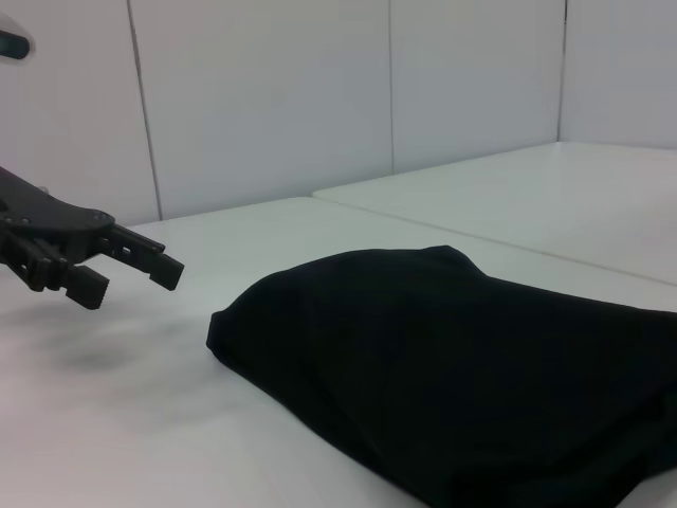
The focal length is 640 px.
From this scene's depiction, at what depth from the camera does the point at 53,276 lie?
1.316ft

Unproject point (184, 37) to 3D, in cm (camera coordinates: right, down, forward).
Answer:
(-19.7, -26.8, 79.2)

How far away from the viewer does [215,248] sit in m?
0.68

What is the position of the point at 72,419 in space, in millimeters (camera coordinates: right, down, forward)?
(-149, 90, 355)

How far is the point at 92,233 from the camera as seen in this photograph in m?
0.44

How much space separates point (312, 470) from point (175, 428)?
0.09 meters

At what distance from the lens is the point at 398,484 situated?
290mm

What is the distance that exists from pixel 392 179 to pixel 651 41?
47.5 cm

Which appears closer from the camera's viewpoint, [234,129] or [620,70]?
[234,129]

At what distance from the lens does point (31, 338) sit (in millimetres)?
468

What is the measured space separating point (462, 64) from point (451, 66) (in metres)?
0.03

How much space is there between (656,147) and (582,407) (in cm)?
89.8

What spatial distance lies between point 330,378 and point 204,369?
3.40 inches

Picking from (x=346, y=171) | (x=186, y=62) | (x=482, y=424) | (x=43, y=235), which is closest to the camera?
(x=482, y=424)

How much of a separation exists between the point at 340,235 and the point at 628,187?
406 mm

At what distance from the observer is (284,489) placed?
0.29 m

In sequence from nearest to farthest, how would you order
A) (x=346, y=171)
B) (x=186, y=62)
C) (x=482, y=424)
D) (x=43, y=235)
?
(x=482, y=424)
(x=43, y=235)
(x=186, y=62)
(x=346, y=171)

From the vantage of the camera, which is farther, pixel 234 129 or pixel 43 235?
pixel 234 129

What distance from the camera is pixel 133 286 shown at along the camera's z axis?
57.0 centimetres

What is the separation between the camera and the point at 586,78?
1.14 m

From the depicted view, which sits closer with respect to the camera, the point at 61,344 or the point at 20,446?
the point at 20,446

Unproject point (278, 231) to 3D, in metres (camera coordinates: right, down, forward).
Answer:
(-0.076, -0.028, 0.730)

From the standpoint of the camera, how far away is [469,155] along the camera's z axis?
43.91 inches
